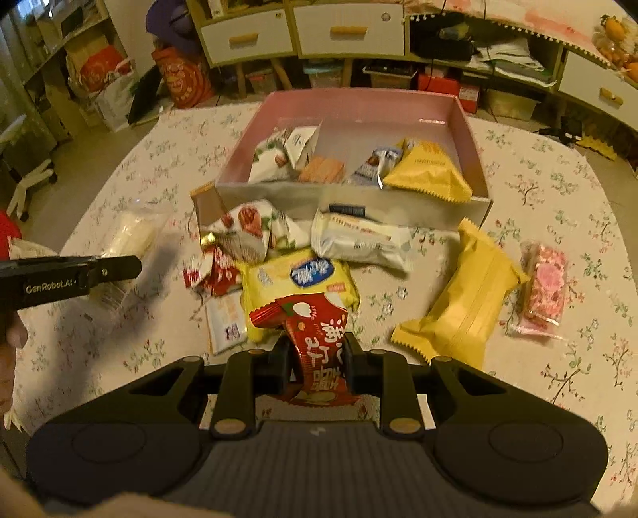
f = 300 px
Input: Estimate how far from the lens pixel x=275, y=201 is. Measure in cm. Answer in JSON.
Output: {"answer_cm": 26.5}
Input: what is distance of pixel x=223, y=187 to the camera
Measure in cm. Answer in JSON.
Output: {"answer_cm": 25.9}
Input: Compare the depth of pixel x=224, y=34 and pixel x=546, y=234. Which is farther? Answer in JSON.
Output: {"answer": "pixel x=224, y=34"}
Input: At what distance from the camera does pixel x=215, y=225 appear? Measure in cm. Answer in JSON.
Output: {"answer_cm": 25.0}
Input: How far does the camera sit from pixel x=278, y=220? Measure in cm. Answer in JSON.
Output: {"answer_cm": 24.0}
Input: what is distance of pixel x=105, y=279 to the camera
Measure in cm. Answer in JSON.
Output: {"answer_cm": 16.5}
